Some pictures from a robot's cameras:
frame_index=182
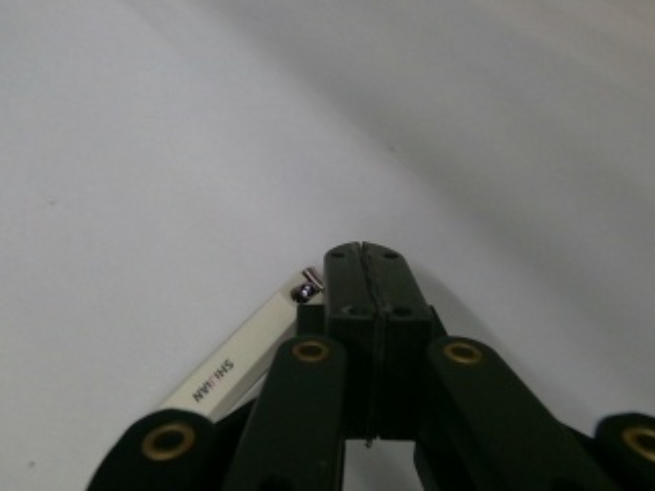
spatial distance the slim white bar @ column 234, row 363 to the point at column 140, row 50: 115 mm.
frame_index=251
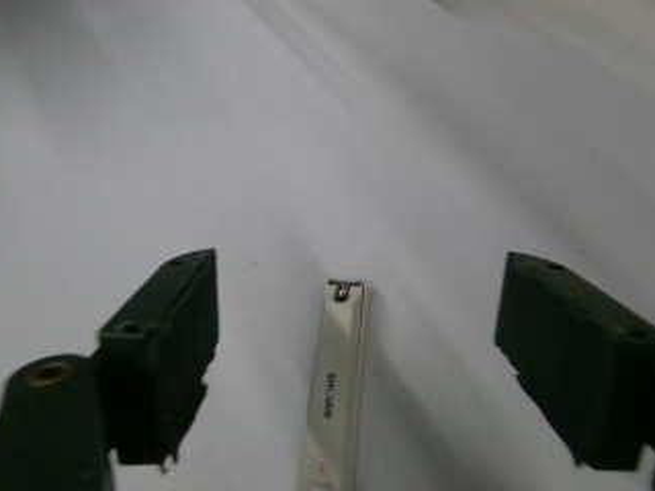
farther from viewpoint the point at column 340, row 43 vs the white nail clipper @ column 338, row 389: The point at column 340, row 43.
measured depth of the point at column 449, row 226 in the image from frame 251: 147 mm.
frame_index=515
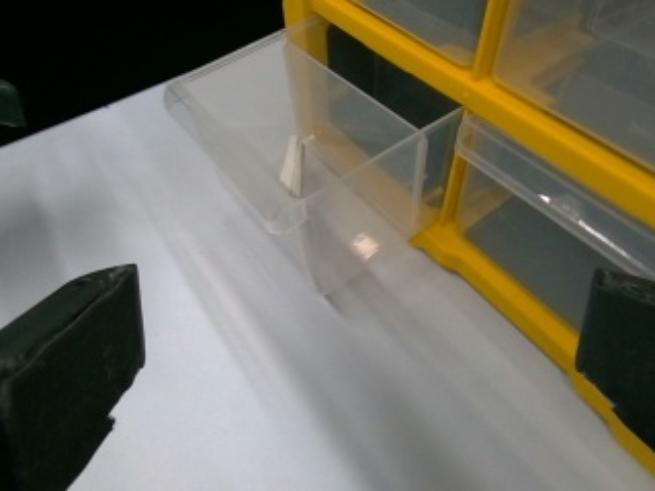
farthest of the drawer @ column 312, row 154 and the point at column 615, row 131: The drawer @ column 312, row 154.
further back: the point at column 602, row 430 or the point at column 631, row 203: The point at column 602, row 430.
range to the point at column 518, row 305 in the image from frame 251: 90 mm.
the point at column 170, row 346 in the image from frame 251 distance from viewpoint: 71 mm.
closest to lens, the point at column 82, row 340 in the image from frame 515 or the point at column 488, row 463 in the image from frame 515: The point at column 82, row 340 in the image from frame 515.
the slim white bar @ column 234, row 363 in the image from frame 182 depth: 112 mm.
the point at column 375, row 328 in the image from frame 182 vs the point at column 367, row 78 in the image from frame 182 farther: The point at column 367, row 78 in the image from frame 182.
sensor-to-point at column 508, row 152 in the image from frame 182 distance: 128 mm.
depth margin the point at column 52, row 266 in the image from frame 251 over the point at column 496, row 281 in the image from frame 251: 26 mm.
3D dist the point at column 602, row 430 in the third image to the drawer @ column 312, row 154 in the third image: 232 mm.
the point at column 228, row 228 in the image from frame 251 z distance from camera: 159 mm.
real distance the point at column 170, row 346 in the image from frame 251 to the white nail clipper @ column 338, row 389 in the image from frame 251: 71 mm.
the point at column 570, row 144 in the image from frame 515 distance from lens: 157 mm.
